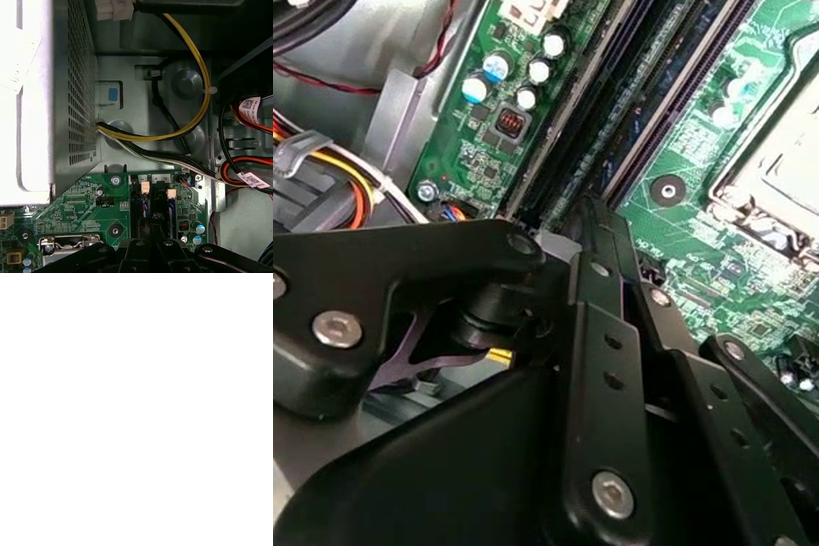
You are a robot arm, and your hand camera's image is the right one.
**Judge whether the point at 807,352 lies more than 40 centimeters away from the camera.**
no

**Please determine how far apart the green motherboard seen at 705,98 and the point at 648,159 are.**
2.6 centimeters

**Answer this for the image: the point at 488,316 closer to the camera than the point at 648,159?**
yes

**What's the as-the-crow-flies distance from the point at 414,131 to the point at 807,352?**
17.0 centimeters

